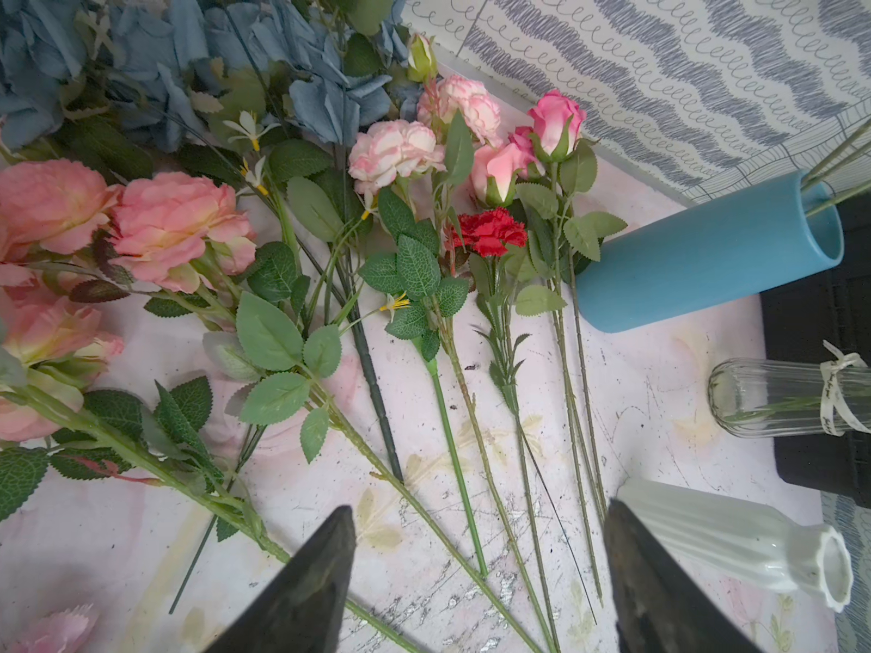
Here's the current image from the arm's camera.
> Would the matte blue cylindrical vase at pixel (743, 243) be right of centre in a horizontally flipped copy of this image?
no
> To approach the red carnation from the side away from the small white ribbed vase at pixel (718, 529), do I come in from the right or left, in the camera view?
left
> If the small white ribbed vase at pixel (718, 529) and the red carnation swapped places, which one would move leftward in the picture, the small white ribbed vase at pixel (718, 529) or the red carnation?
the small white ribbed vase
